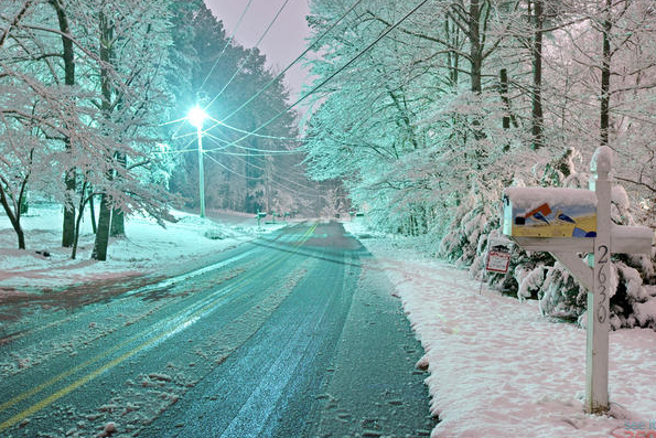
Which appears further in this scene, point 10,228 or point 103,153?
point 10,228

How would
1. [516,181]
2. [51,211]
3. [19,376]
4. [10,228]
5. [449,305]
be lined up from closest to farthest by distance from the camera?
[19,376] → [449,305] → [516,181] → [10,228] → [51,211]

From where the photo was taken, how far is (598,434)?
2.54 metres

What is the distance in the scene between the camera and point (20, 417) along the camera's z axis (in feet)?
9.00

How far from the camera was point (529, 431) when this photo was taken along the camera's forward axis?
2.59 m

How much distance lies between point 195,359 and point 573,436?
11.2 feet

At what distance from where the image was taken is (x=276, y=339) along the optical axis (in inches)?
182

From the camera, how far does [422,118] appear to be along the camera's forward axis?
10741 mm

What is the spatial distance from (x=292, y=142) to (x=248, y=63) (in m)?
13.9

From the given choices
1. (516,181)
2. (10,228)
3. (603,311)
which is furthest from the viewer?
(10,228)

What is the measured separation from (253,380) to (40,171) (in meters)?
10.1

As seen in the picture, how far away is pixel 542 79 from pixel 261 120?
42.6 metres

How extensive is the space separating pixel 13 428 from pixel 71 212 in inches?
440

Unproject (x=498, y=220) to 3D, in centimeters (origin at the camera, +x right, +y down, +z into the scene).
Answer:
(373, 2, 807)

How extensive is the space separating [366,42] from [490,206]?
736 centimetres

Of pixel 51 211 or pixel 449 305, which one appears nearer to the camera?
pixel 449 305

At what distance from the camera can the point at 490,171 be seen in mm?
10242

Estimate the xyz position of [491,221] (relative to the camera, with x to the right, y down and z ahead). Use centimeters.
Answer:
(376, 5, 851)

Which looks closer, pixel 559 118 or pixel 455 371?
pixel 455 371

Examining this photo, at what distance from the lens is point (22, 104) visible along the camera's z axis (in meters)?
9.55

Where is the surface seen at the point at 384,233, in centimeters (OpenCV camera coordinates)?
(381, 97, 2500)

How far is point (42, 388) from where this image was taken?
320 centimetres

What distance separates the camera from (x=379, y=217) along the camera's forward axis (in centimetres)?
1783
